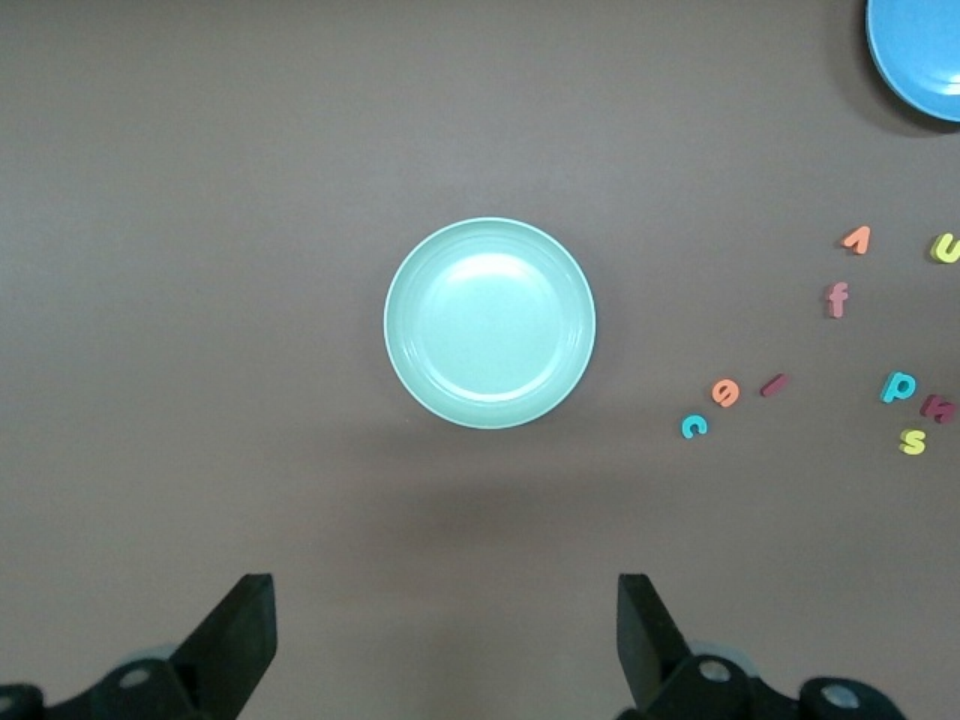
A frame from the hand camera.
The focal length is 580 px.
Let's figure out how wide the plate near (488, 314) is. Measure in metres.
approx. 0.196 metres
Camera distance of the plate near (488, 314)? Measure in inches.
approx. 22.0 inches
